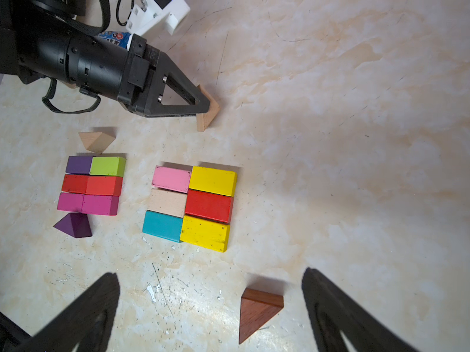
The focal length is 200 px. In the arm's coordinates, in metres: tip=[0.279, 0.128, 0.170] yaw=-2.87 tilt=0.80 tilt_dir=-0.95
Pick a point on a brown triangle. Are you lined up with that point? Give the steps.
Brown triangle: at (258, 310)
Spot straight below the gripper: (254, 250)
Error right in the image ≈ 0.003 m
Error up in the image ≈ -0.052 m
Image right, in the arm's axes = (cos(yaw), sin(yaw)) = (cos(-2.87), sin(-2.87)) = (-0.963, -0.268)
Image up, in the arm's axes = (-sin(yaw), cos(yaw)) = (0.268, -0.963)
Move = error right × image right + error up × image up = 0.003 × (-0.963, -0.268) + (-0.052) × (0.268, -0.963) = (-0.017, 0.049) m
Goal = tip + move = (0.279, 0.128) + (-0.017, 0.049) = (0.262, 0.177) m
Distance to move = √((-0.017)² + 0.049²) = 0.052 m
Lined up (within 0.02 m)? 0.052 ≥ 0.02, so no
